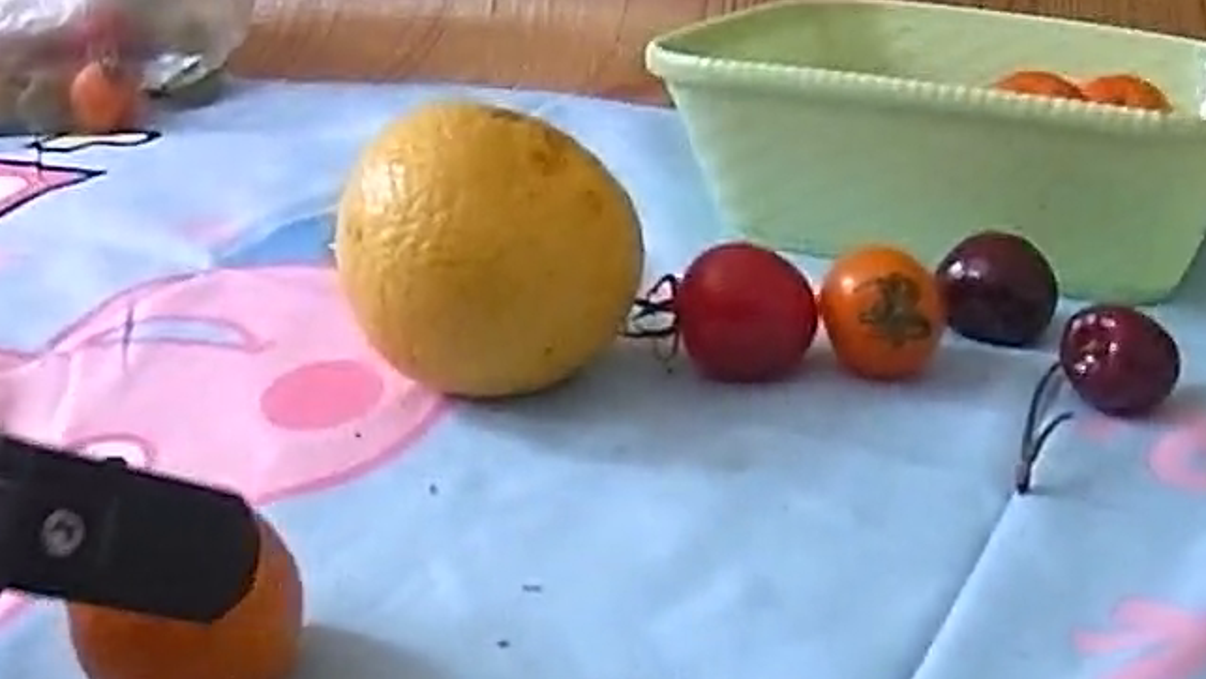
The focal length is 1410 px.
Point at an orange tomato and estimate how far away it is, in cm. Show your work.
Pixel: (878, 302)
Opposite edges: (883, 246), (883, 379)
Size in pixels = 379 - 246 = 133 px
Real size ~ 2.8 cm
Distance from the camera = focal length * real size / size in pixels = 1410 * 2.8 / 133 = 29.7 cm
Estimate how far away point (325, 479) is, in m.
0.278
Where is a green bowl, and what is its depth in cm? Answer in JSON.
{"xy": [837, 124], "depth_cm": 34.0}
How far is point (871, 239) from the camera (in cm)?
35.9
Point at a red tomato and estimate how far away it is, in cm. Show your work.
Pixel: (743, 302)
Opposite edges: (676, 312), (818, 312)
Size in pixels = 818 - 676 = 142 px
Real size ~ 3.0 cm
Distance from the camera = focal length * real size / size in pixels = 1410 * 3.0 / 142 = 29.8 cm
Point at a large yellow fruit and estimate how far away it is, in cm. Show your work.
Pixel: (482, 242)
Opposite edges: (374, 141), (590, 357)
Size in pixels = sqrt((590 - 374)**2 + (357 - 141)**2) = 305 px
Real size ~ 6.5 cm
Distance from the camera = focal length * real size / size in pixels = 1410 * 6.5 / 305 = 30.0 cm
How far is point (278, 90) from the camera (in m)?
0.593
